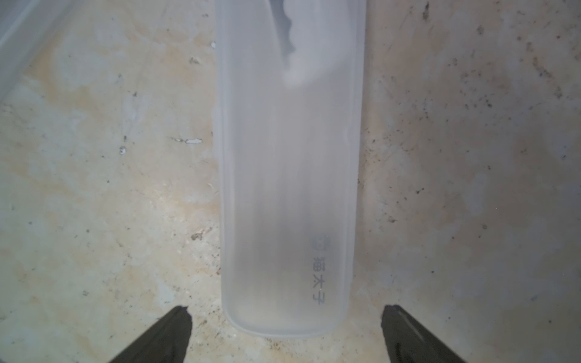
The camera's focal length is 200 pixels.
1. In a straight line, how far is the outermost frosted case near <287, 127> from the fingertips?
3.6 inches
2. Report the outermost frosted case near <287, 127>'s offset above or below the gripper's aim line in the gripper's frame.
2.6 inches up
